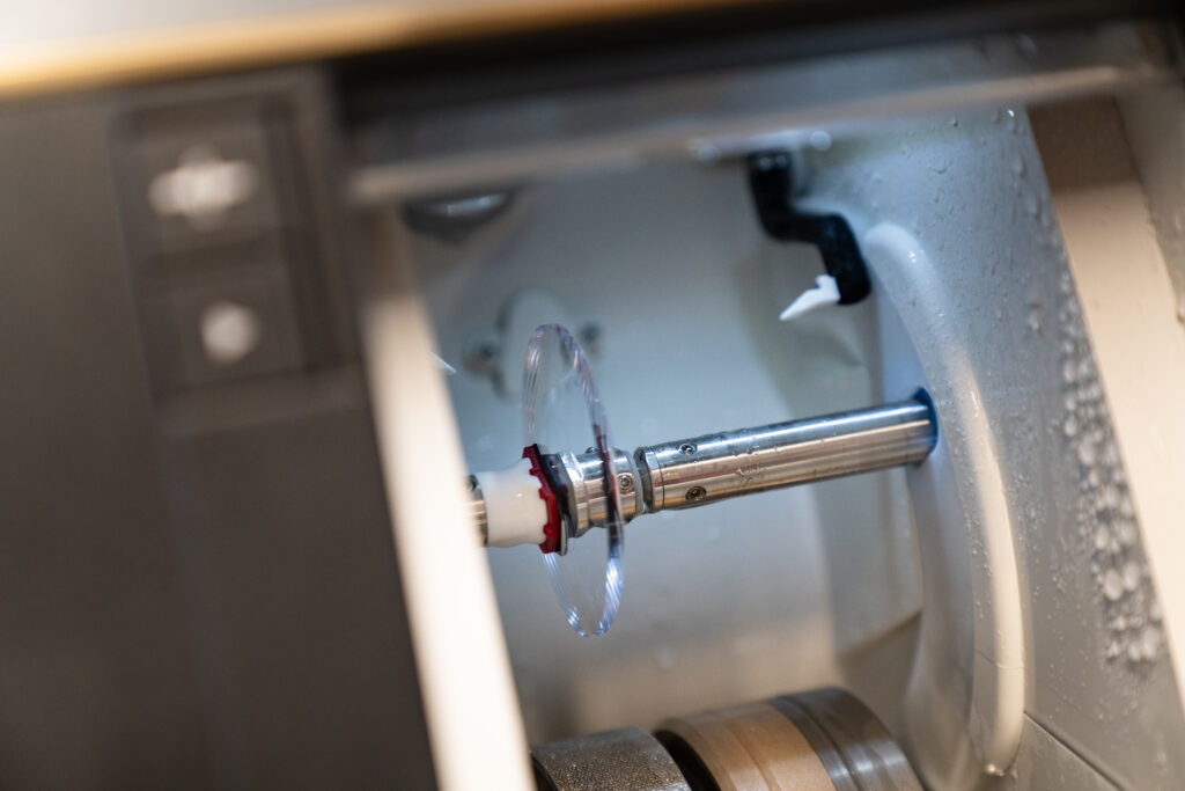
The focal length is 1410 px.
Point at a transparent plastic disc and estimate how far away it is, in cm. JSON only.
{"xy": [575, 433], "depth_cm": 35.3}
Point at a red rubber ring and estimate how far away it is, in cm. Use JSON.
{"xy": [546, 499], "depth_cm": 33.2}
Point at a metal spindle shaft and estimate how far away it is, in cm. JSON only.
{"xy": [716, 466], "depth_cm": 34.8}
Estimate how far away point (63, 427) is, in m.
0.21
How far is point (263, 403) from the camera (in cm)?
21.6
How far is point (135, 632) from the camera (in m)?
0.21
